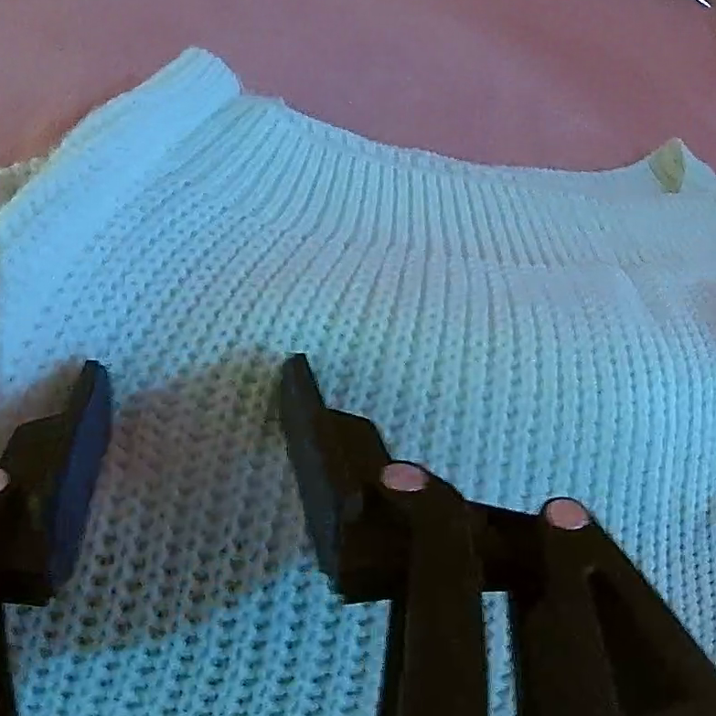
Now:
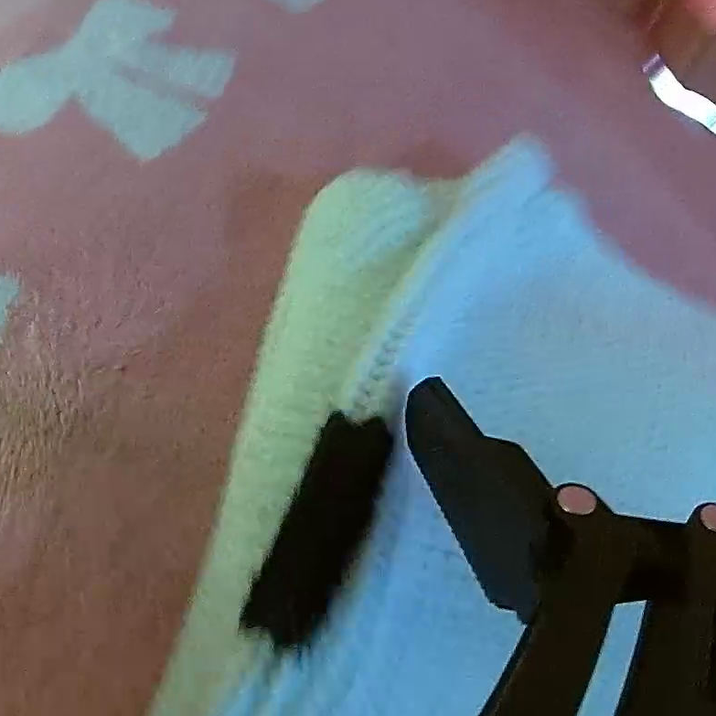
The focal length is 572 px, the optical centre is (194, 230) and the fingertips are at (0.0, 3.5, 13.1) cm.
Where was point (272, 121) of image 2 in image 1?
out of view
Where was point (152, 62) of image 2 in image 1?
out of view
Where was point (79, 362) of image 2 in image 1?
out of view
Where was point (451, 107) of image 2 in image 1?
[167, 30]
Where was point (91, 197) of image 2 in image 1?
out of view
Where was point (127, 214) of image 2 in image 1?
out of view
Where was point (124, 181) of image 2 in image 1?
out of view
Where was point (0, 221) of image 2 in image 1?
out of view
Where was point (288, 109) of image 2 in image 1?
out of view
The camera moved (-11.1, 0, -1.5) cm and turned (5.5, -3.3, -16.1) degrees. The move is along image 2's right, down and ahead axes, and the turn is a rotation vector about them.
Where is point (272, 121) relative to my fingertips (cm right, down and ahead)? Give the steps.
Match in image 1: out of view, so can't triangulate
Depth by eye ≈ 24.1 cm
Right of the camera = (x - centre x) × depth / focal length = (272 - 194) × 24.1 / 572 = 3.3 cm
Down from the camera = (y - centre y) × depth / focal length = (121 - 230) × 24.1 / 572 = -4.6 cm
Offset = (right, down, depth) - fingertips = (3.3, -4.6, 24.1) - (0.0, 3.5, 13.1) = (3.3, -8.1, 11.0) cm
If I closed now, would that point be between the fingertips? no
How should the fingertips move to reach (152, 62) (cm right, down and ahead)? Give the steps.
Match in image 1: out of view, so can't triangulate
Depth by eye ≈ 25.5 cm
Right of the camera ≈ -1.9 cm
Down from the camera ≈ -7.8 cm
Offset = (right, down, depth) - fingertips = (-1.9, -7.8, 25.5) - (0.0, 3.5, 13.1) = (-1.9, -11.3, 12.4) cm
If I closed now, would that point be between the fingertips? no
